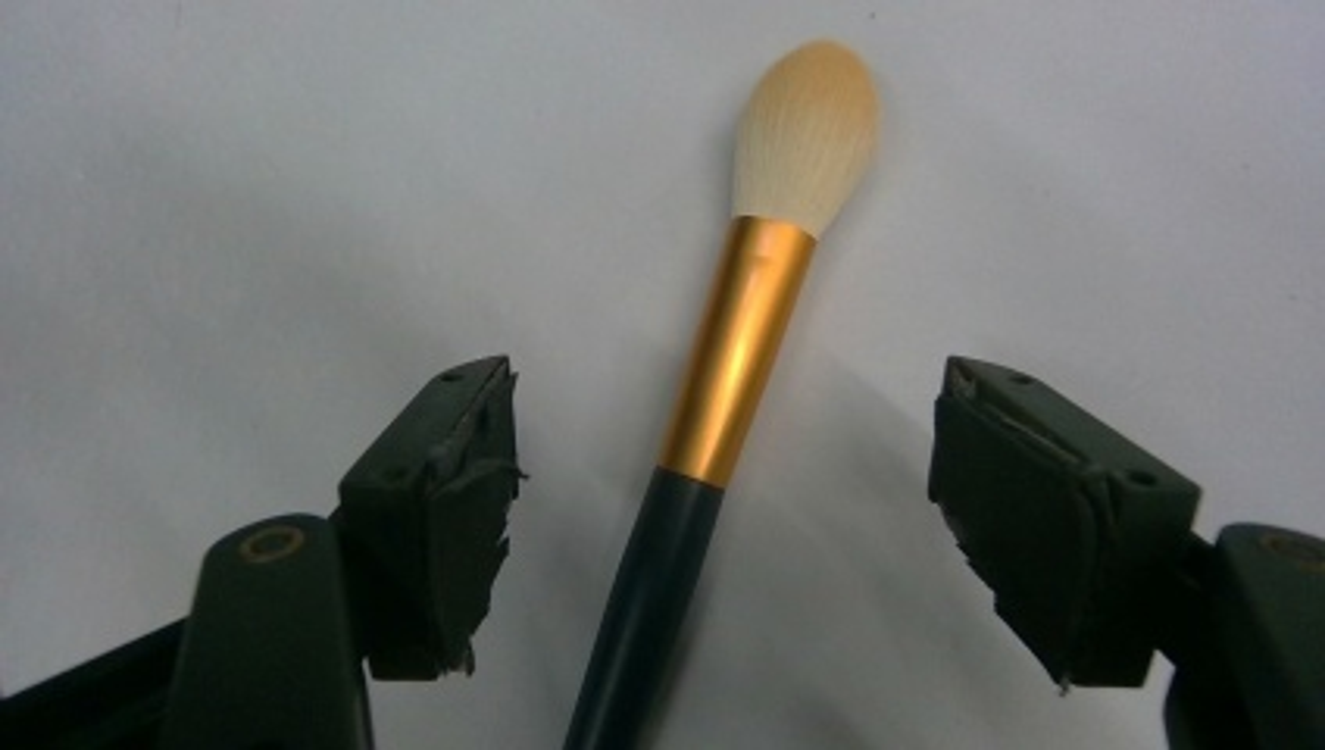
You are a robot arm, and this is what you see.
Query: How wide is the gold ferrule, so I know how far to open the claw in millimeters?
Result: 13 millimeters
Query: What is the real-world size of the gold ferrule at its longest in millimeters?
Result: 45 millimeters
